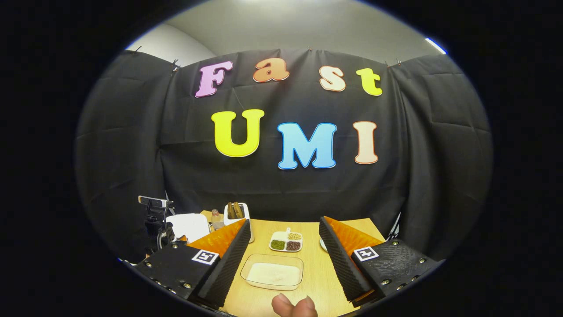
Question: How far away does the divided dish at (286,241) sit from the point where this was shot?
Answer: About 59.5 cm.

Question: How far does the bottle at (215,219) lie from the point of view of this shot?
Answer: About 53.3 cm.

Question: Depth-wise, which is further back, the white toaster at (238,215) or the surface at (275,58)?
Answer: The surface at (275,58).

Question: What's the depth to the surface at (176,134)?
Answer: About 75.7 cm.

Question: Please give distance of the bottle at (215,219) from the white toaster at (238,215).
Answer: About 10.8 cm.

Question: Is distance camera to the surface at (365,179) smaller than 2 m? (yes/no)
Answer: Yes.

